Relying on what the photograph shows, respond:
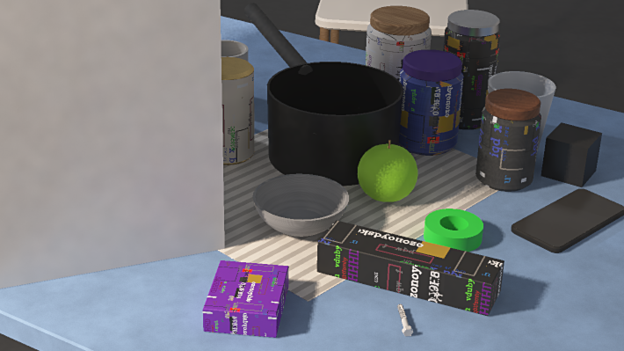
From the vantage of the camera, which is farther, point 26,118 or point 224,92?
point 224,92

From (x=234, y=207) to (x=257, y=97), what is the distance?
31.7 cm

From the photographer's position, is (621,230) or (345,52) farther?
(345,52)

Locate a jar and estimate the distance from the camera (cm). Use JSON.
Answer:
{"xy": [508, 140], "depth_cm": 126.7}

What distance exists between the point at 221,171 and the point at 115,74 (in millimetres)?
161

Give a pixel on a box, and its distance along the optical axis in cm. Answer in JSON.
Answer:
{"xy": [410, 266], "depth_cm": 108.7}

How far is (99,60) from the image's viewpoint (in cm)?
102.7

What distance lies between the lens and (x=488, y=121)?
4.180 feet

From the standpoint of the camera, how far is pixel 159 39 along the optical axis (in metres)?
1.04

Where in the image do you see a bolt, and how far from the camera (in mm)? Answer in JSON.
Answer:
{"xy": [404, 321], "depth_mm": 1053}

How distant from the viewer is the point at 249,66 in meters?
1.32

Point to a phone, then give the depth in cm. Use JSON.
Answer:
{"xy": [568, 220], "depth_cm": 123.2}

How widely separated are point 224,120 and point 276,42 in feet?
0.59

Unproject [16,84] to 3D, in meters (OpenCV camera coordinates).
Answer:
(-0.276, -0.085, 1.009)

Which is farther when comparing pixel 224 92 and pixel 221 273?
pixel 224 92

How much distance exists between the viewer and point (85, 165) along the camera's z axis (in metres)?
1.07

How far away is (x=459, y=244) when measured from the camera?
1173 mm

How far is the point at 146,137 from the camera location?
3.549ft

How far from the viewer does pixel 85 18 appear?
1004 millimetres

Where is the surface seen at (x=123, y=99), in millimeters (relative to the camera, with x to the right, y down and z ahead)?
(-184, -74, 1054)

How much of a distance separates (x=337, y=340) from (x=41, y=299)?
0.992ft
